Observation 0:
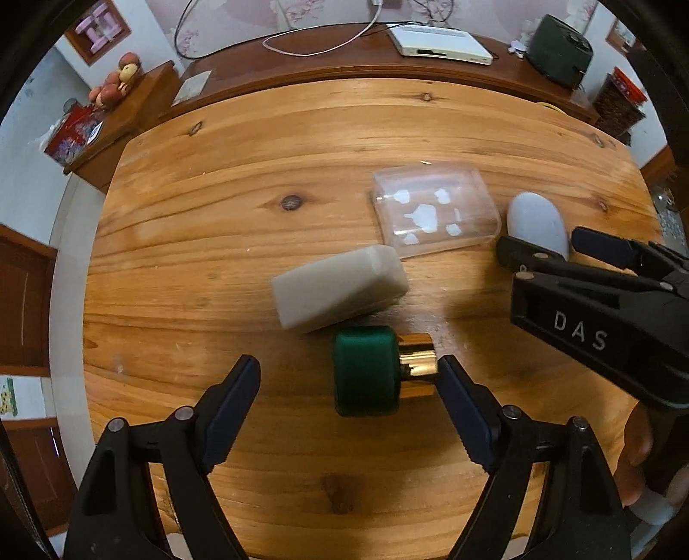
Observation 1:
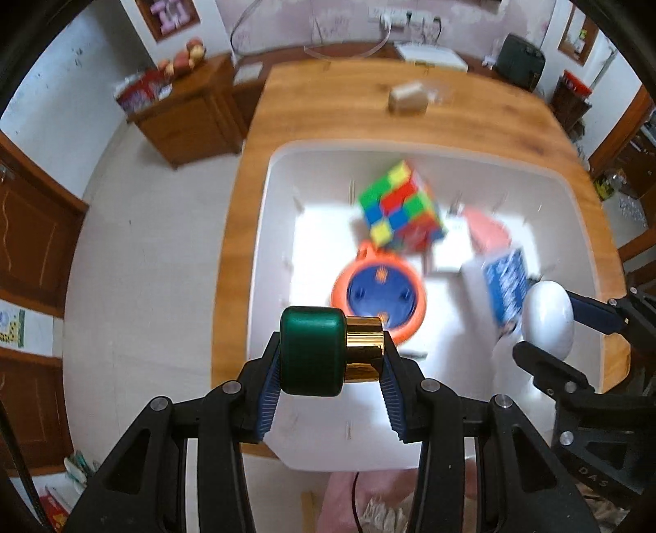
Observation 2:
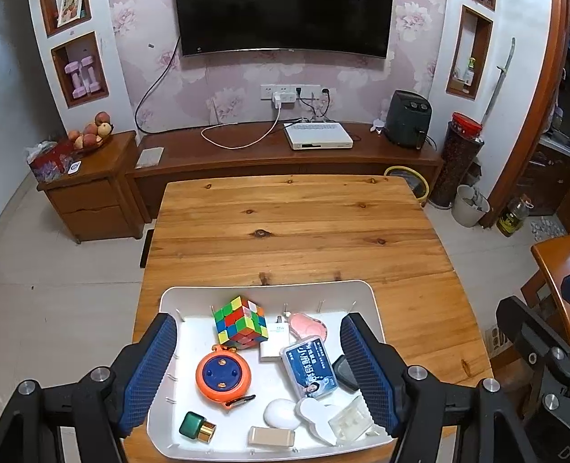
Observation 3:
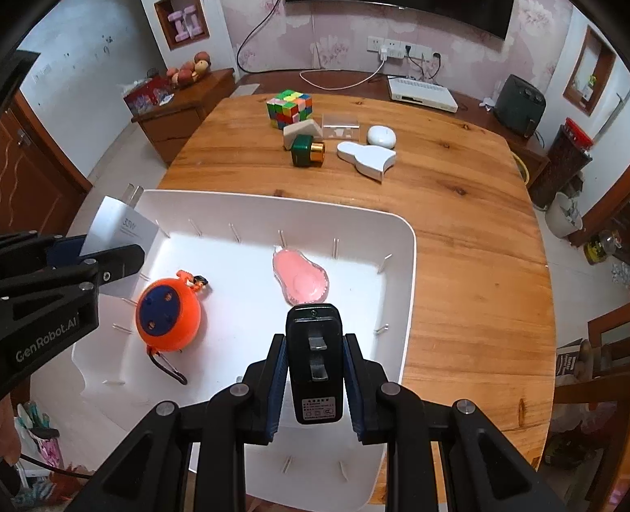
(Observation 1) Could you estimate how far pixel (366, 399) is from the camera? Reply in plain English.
The depth is 8.2 in.
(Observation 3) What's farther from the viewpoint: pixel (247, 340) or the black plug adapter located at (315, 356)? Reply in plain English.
My answer is pixel (247, 340).
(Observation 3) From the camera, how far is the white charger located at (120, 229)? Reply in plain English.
It's about 4.5 in away.
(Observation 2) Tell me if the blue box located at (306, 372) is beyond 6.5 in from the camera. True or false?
True.
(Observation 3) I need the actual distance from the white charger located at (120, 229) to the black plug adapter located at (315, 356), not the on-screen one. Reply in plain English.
roughly 5.0 in
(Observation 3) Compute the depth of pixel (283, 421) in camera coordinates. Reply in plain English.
8.0 in.
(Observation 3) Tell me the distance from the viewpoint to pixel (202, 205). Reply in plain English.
It's 9.6 in away.
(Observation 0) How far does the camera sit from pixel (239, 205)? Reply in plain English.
Pixel (239, 205) sits about 6.2 in away.
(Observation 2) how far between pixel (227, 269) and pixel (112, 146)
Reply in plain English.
That's roughly 44.2 in.
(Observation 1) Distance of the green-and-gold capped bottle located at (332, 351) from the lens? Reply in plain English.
The depth is 3.6 in.
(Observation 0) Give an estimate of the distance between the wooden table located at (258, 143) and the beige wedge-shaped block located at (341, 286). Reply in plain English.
5.6 in
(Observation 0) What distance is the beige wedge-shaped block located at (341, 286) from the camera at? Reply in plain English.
Estimated at 4.0 in.
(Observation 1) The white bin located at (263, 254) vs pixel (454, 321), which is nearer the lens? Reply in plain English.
Closer: the white bin located at (263, 254)
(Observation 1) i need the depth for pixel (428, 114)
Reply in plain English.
Pixel (428, 114) sits about 12.1 in away.
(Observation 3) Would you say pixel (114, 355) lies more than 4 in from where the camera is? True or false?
True.
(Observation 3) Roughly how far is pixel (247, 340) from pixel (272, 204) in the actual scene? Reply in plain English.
Around 5.4 in.
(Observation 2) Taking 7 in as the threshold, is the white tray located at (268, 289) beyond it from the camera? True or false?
True.
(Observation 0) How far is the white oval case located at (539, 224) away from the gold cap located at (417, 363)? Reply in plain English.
About 4.3 in.
